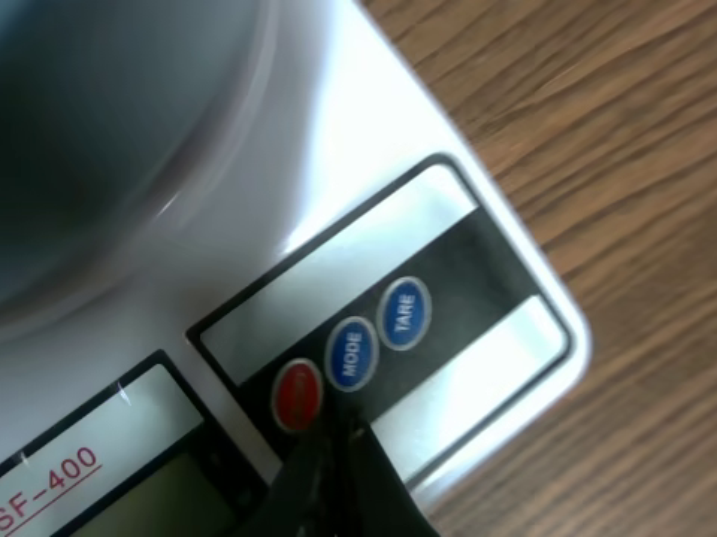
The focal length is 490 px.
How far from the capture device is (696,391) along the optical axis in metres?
0.128

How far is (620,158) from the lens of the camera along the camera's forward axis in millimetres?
134

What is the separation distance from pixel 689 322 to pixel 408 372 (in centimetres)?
8.2

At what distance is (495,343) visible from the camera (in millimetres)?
108

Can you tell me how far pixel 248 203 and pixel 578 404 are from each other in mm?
96

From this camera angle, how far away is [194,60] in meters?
0.104

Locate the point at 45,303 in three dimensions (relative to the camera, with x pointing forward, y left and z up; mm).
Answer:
(96, 64, -7)

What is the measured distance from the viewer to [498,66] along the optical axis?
13.4 centimetres

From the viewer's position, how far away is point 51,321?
0.314 feet

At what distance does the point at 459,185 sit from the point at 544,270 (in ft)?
0.090

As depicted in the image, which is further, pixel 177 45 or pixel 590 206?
pixel 590 206

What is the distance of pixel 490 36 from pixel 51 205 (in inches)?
4.68

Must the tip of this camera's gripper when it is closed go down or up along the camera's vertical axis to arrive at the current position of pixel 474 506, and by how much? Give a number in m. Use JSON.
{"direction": "down", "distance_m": 0.025}

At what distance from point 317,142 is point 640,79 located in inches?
3.85

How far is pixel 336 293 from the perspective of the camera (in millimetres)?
103

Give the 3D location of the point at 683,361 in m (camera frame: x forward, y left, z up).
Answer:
(0.129, -0.086, -0.025)

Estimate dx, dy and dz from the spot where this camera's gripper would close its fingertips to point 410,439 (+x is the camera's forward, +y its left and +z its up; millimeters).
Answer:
(10, -15, -3)

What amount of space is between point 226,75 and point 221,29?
0.42 inches

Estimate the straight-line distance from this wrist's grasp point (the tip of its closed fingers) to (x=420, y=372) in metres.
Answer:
0.023

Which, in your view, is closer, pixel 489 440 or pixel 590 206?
pixel 489 440

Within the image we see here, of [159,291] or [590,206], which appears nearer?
[159,291]

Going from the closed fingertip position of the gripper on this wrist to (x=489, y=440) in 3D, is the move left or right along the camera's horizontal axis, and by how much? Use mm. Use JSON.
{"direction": "right", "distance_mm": 32}

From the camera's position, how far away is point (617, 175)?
0.134m

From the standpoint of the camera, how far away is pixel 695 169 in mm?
136

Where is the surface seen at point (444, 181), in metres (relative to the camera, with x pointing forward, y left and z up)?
(0.107, -0.019, 0.019)
